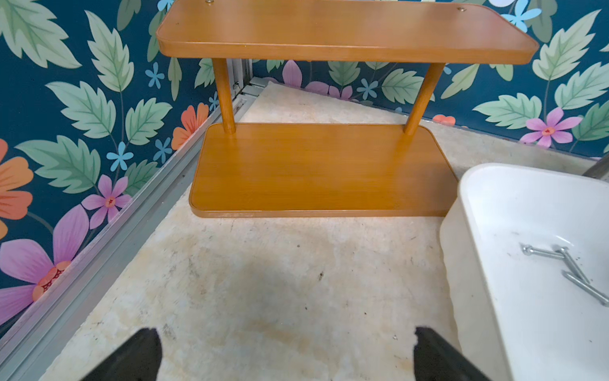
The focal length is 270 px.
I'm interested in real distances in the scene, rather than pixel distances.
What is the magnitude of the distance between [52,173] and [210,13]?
202 mm

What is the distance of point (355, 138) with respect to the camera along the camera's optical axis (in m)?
0.352

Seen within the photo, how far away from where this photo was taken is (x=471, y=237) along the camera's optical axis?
20.2cm

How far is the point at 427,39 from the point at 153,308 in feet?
0.965

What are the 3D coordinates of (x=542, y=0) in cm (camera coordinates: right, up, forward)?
(26.3, 19.7, 30.8)

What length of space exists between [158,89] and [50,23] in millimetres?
126

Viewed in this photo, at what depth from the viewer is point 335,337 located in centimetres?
21.1

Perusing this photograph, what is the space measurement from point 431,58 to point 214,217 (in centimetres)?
23.3

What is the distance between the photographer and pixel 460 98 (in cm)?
39.6

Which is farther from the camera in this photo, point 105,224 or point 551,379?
point 105,224

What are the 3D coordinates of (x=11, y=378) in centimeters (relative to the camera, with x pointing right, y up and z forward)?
(-24.7, -14.8, 21.4)

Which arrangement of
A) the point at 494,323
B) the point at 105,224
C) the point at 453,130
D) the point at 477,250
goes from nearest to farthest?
the point at 494,323 < the point at 477,250 < the point at 105,224 < the point at 453,130

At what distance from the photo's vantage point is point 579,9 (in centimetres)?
30.5

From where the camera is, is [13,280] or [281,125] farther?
[281,125]

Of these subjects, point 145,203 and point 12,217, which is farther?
point 145,203

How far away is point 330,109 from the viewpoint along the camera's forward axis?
0.414m

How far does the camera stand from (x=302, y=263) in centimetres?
24.8

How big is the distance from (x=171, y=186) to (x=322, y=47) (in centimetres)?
24.7

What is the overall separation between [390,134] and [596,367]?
0.876 feet

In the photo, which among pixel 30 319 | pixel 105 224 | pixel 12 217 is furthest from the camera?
pixel 105 224

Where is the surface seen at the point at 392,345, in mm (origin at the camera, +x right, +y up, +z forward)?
(67, -112, 211)

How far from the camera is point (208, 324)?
21.0 centimetres

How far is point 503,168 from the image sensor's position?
243 mm
